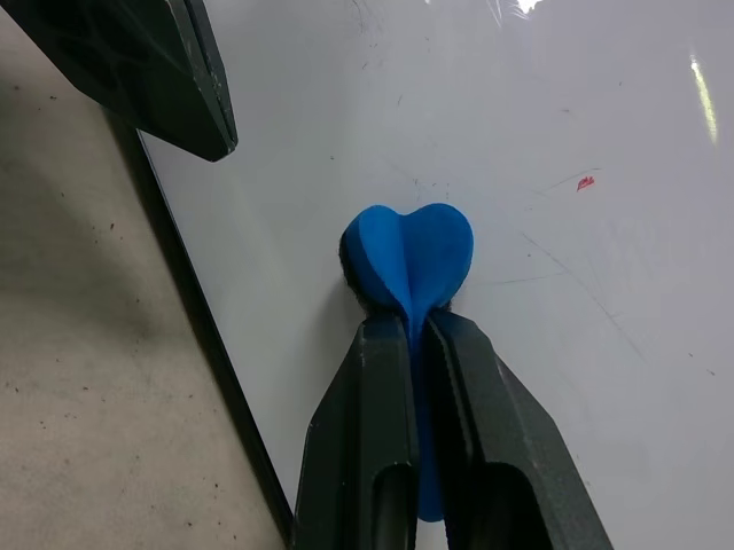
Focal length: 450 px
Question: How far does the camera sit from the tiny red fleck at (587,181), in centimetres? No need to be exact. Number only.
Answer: 11

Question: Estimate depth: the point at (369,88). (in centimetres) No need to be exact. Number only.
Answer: 13

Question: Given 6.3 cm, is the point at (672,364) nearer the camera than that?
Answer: no

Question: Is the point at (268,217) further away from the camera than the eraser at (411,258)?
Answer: yes

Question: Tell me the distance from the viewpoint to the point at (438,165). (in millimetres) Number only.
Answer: 122

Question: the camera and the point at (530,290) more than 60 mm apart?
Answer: yes

